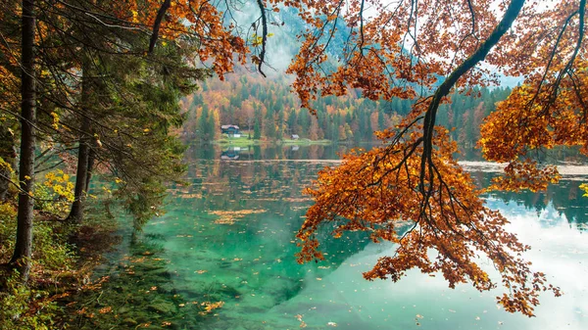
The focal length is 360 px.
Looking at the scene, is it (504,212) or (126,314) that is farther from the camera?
(504,212)

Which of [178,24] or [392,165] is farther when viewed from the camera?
[392,165]

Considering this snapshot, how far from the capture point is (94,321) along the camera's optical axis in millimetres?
7266

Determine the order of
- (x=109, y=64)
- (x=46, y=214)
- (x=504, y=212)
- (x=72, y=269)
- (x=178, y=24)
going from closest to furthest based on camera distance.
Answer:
(x=178, y=24) → (x=109, y=64) → (x=72, y=269) → (x=46, y=214) → (x=504, y=212)

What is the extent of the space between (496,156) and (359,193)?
341cm

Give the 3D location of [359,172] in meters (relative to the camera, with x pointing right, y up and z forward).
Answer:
(1.16, -0.14, 6.41)

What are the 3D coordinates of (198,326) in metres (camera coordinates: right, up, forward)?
(-2.12, -3.59, 7.96)

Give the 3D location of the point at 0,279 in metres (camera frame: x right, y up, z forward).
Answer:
(-4.88, -1.91, 5.96)

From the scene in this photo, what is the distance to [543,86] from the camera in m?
7.42

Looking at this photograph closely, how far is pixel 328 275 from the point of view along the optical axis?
466 inches

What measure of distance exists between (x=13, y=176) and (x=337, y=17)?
291 inches

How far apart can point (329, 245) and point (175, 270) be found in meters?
6.54

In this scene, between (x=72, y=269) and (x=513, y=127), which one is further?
(x=72, y=269)

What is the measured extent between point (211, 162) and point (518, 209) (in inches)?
1476

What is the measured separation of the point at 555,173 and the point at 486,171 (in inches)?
1330

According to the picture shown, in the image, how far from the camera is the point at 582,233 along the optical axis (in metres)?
16.8

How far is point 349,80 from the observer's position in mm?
5707

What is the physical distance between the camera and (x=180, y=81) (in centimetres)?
587

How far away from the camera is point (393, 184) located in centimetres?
728

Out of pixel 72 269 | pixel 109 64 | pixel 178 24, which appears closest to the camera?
pixel 178 24

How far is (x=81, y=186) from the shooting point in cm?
1107

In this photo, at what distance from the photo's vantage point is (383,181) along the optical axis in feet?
23.3

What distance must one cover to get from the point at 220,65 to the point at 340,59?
1911 millimetres
